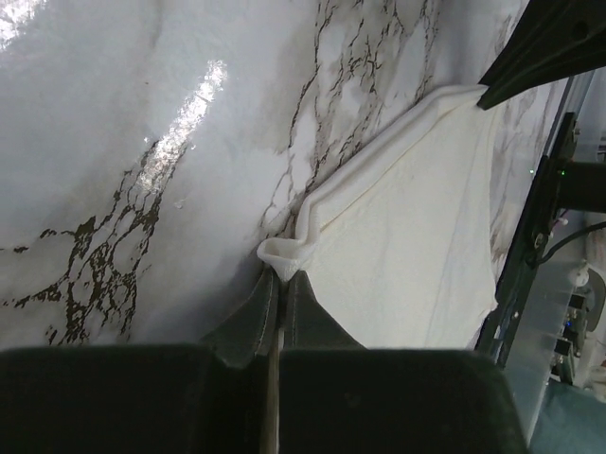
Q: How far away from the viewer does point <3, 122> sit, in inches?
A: Roughly 3.4 in.
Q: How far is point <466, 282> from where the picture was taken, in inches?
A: 12.6 in.
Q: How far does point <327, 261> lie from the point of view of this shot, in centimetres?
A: That's 17.8 cm.
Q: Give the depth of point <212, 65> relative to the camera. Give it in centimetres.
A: Estimated at 12.1 cm.
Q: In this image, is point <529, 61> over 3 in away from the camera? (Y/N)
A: Y.
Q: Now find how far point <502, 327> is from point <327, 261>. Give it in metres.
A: Looks like 0.378 m.
